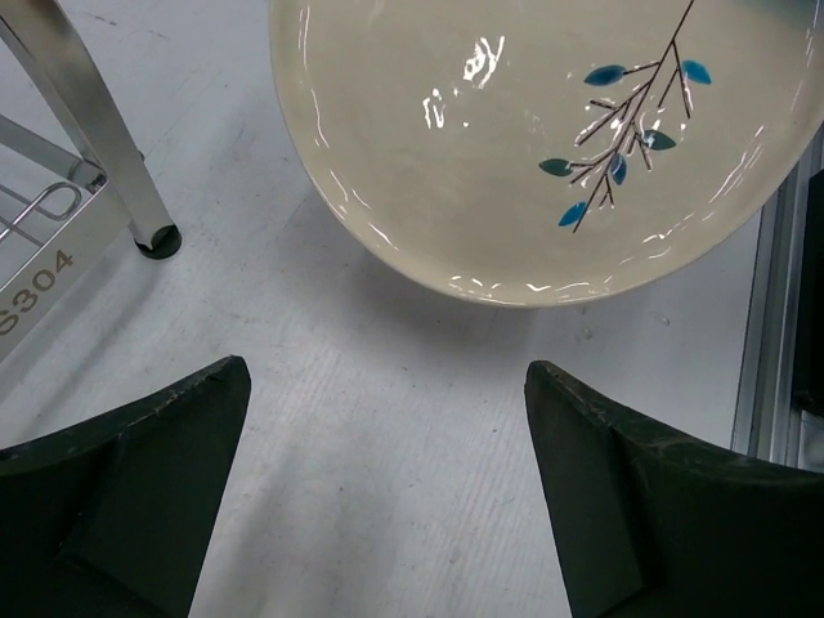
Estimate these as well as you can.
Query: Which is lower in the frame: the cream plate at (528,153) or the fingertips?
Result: the fingertips
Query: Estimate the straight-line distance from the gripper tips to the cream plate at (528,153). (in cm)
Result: 11 cm
